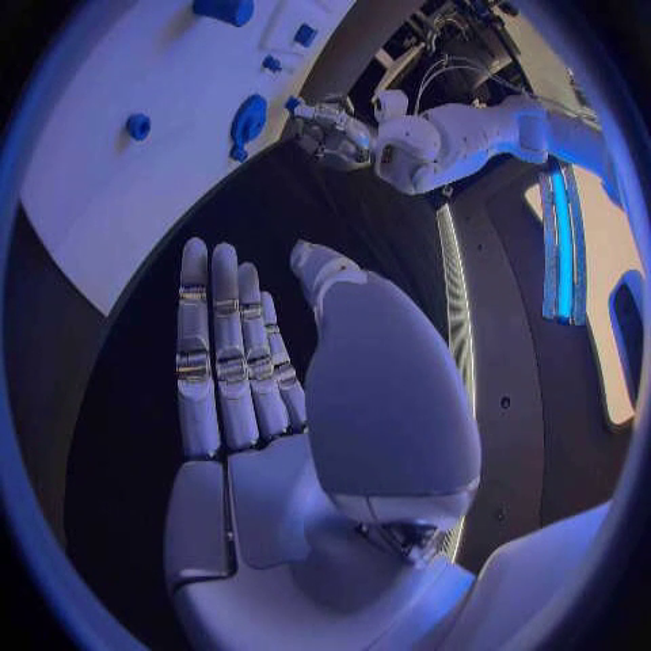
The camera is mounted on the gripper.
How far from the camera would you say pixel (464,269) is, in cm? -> 150.6 cm
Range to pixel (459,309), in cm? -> 143.2 cm
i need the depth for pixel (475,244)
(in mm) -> 1447 mm
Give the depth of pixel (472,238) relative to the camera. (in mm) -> 1494 mm
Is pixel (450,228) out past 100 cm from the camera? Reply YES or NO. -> YES
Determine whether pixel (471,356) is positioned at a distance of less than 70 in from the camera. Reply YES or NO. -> YES
